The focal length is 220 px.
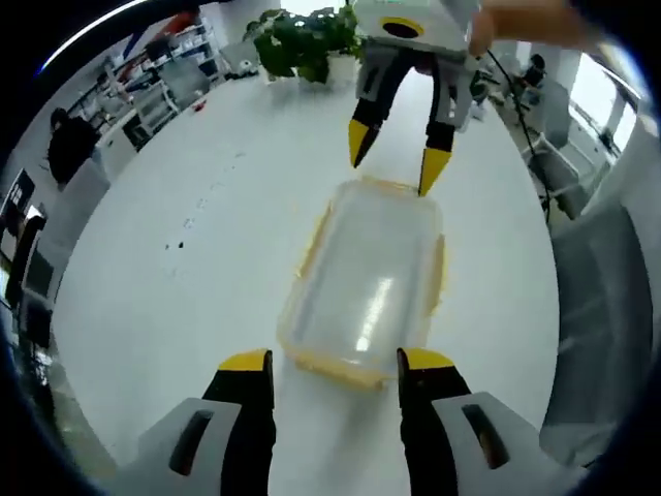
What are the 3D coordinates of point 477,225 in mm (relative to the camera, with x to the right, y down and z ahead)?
(202, -33, 266)

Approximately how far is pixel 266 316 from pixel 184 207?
260 millimetres

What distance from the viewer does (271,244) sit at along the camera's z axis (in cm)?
26.7

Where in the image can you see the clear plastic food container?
(366, 276)

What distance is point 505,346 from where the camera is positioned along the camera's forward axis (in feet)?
0.60

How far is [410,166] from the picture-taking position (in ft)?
1.07

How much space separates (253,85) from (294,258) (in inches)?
30.82

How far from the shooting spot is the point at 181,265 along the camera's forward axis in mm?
259

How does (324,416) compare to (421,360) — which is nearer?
(421,360)

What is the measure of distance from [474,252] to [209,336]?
34.5 cm

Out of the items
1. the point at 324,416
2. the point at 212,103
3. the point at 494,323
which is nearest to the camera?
the point at 324,416

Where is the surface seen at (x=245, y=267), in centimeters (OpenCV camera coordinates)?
(-11.2, 2.3, 25.4)

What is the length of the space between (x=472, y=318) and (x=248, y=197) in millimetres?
346

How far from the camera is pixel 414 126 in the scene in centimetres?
39.2

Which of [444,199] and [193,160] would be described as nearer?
[444,199]

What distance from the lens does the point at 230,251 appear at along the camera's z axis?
26.5cm

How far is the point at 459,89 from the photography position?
116mm

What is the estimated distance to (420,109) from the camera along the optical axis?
0.44 m
